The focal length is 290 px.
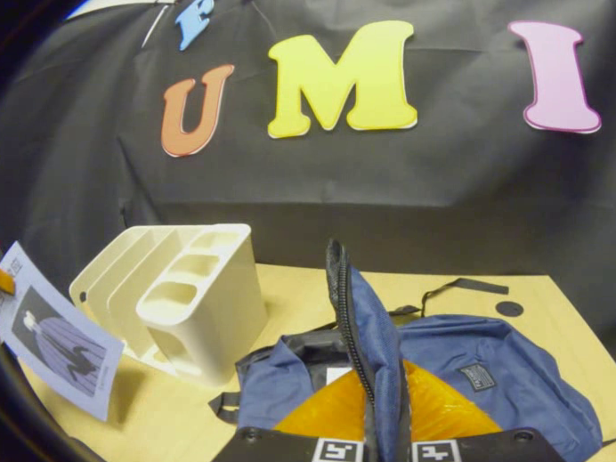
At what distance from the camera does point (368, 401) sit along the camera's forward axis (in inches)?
3.50

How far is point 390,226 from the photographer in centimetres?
60.0

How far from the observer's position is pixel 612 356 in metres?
0.37

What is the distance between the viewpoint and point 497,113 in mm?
429

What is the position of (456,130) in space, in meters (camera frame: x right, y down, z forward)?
(0.270, -0.231, 0.482)

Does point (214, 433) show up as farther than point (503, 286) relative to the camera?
No

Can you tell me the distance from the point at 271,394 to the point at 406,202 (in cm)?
46.7

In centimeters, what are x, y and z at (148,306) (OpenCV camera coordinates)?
(-22.6, 10.4, 34.2)

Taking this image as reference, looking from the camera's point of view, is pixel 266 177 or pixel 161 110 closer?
pixel 266 177

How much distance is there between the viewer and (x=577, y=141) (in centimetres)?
35.3

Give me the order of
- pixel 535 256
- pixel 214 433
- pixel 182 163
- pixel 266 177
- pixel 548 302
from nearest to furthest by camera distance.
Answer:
pixel 214 433 → pixel 548 302 → pixel 535 256 → pixel 266 177 → pixel 182 163

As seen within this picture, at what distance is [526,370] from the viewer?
226 millimetres

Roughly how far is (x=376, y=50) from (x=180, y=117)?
2.059 feet

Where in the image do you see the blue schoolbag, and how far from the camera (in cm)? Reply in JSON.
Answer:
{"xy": [505, 385], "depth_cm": 22.3}

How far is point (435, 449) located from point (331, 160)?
2.047 ft

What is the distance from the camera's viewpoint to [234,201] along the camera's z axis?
0.77 m

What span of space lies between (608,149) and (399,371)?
626mm

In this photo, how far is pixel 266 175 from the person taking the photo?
708 mm
